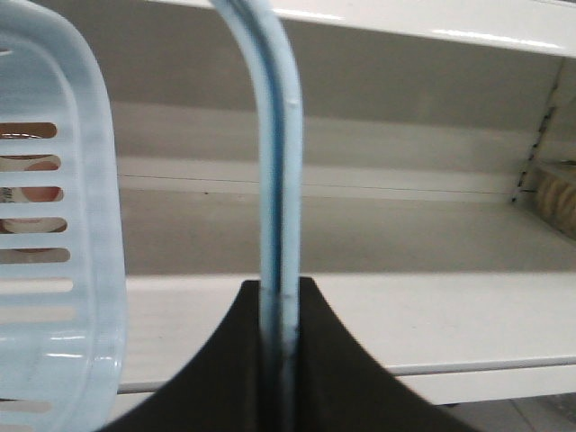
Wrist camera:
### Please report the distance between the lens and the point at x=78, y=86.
Around 210 mm

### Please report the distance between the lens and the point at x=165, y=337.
Around 397 mm

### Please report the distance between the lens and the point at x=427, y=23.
Around 250 mm

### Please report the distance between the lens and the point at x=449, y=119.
Around 677 mm

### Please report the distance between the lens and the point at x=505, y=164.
Around 733 mm

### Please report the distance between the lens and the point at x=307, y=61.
Around 599 mm

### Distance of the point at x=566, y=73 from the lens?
Around 677 mm

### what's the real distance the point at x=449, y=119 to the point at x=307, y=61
Around 242 mm

